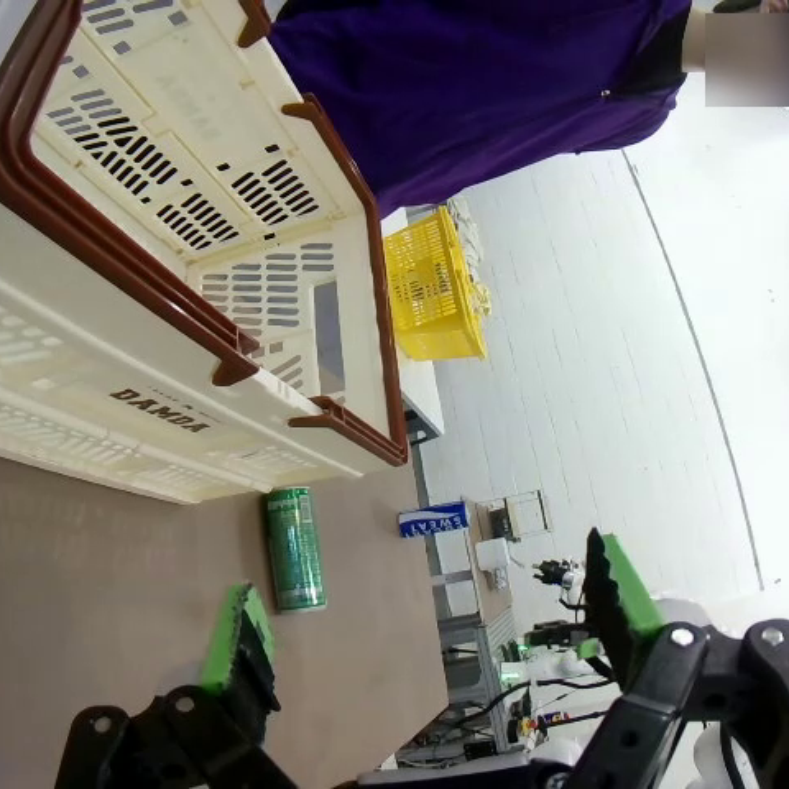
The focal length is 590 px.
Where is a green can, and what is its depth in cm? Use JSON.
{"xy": [291, 505], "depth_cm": 59.2}
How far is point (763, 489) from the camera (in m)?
3.569
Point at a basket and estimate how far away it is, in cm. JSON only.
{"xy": [436, 303], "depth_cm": 136.2}
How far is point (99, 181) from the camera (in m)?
0.388
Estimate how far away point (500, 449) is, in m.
4.376
